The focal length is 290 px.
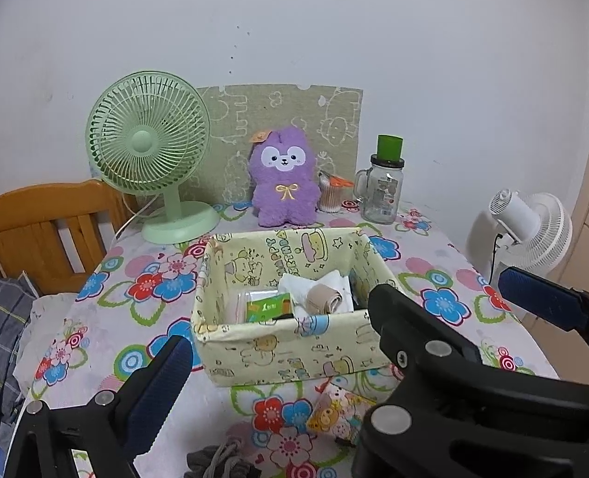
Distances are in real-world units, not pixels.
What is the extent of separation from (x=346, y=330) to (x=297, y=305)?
84 millimetres

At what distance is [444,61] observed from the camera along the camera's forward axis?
56.6 centimetres

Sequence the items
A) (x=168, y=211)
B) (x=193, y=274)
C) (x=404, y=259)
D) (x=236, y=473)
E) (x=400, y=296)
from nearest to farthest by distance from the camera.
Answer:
(x=400, y=296) < (x=236, y=473) < (x=193, y=274) < (x=404, y=259) < (x=168, y=211)

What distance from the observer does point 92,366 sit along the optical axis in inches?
10.47

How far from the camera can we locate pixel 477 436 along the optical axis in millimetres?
35

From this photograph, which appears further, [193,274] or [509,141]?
[509,141]

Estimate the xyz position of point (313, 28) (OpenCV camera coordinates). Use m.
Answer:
(0.037, -0.481, 0.517)

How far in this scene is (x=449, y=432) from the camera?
3.8 centimetres

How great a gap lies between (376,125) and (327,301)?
0.53 metres

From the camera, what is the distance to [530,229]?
2.011 ft

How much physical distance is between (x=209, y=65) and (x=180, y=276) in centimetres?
46.1

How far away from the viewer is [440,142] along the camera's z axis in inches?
26.77

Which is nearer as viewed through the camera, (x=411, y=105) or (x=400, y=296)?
(x=400, y=296)

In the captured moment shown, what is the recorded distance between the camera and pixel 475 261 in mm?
907

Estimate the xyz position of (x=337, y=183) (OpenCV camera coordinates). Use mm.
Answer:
(89, -118, 591)

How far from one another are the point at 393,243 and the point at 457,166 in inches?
15.93

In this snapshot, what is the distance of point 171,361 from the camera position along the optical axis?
9.1 centimetres
